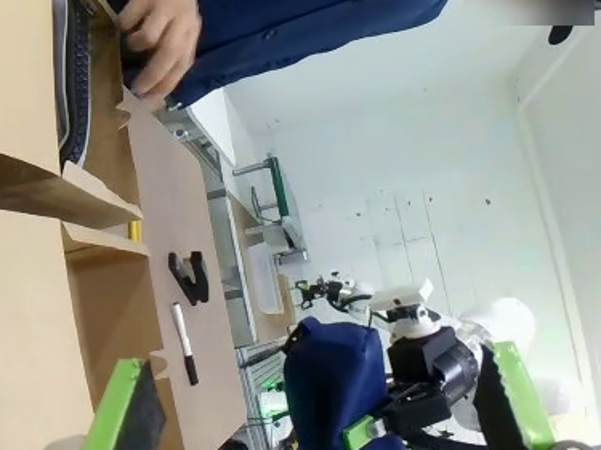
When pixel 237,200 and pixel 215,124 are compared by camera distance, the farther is pixel 237,200.
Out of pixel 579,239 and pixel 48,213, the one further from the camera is pixel 579,239.
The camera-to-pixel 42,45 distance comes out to 39 centimeters.
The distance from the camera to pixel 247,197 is 243 centimeters.
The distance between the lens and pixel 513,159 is 362 centimeters.
